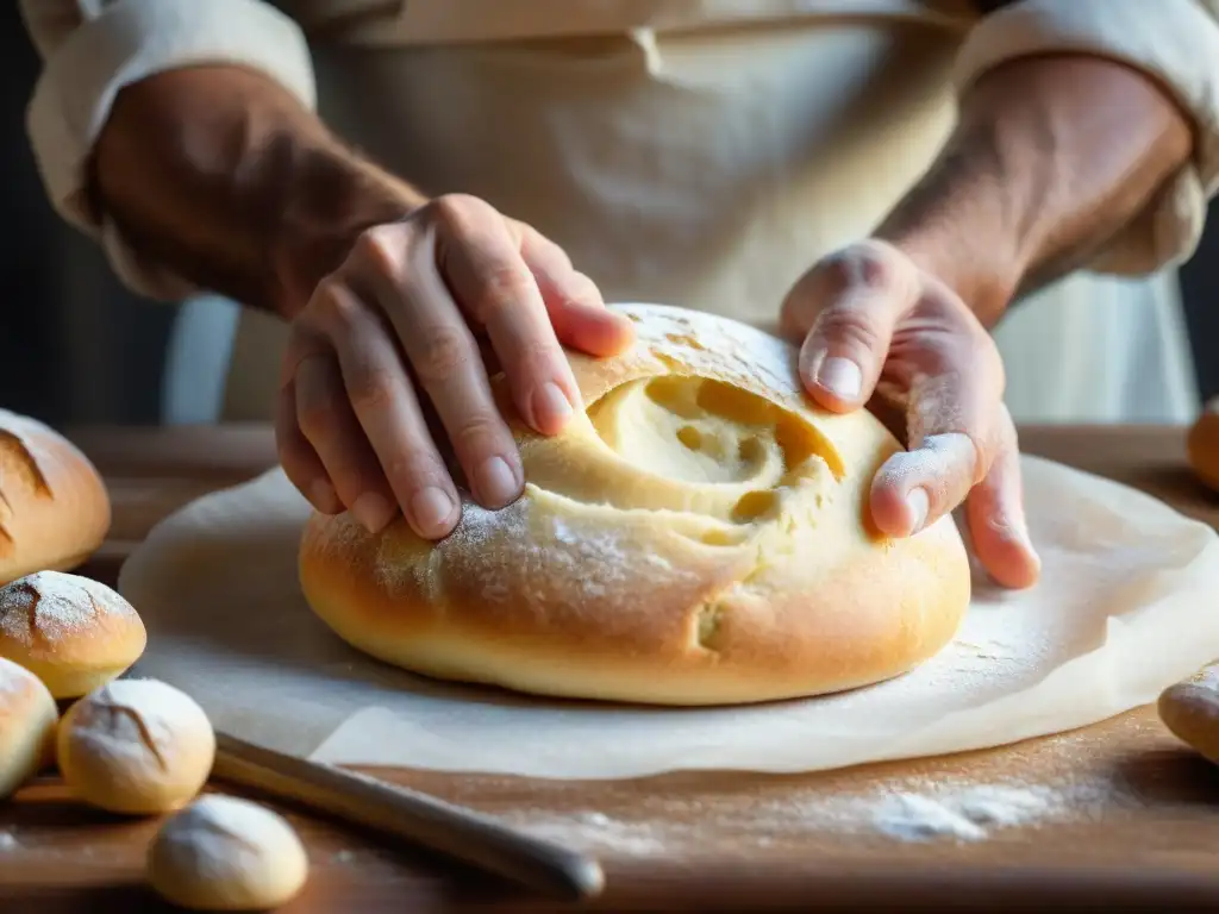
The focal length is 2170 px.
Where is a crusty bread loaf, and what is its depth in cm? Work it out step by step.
Position in the image: (661, 545)
Endpoints: (305, 584), (949, 520)
Size in pixels = √((949 - 305)² + (584 - 520)²) = 647 px
True size ≈ 23.5 cm
Depth = focal length × true size / size in pixels = 2170 × 23.5 / 647 = 78.8 cm
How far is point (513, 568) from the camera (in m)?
0.778
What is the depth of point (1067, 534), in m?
0.956
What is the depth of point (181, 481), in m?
1.079
